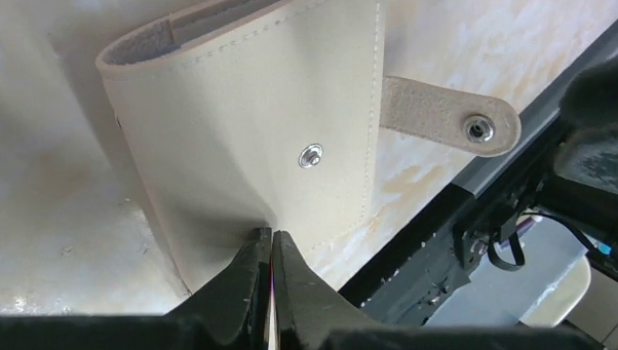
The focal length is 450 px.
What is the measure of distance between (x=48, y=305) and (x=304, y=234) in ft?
0.28

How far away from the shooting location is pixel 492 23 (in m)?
0.20

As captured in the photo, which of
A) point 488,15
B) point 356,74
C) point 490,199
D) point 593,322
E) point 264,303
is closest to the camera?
point 264,303

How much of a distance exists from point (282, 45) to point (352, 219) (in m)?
0.09

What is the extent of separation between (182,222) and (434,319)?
13.18 inches

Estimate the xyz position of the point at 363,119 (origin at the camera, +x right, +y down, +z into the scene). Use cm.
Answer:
(1.7, -1.7, 14.3)

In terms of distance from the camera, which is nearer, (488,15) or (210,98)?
(210,98)

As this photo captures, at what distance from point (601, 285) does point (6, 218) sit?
14.742 ft

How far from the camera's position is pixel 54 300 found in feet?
0.40

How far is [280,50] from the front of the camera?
10.7 cm

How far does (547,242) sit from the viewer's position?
55.2 centimetres

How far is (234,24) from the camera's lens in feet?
0.32

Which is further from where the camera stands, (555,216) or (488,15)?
(555,216)

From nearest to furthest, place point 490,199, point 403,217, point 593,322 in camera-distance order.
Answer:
point 403,217 → point 490,199 → point 593,322

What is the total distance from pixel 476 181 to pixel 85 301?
255mm

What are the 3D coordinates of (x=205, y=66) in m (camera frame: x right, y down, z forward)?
(-0.022, -0.023, 0.095)

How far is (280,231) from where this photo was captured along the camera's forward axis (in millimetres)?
138

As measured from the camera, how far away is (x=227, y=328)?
69 mm

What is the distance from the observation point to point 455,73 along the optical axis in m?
0.21

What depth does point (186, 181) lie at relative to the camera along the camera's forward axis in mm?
112

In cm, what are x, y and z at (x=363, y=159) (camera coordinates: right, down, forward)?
(1.8, -0.5, 15.5)

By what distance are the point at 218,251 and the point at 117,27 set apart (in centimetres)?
7.1

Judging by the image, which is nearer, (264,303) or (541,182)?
(264,303)
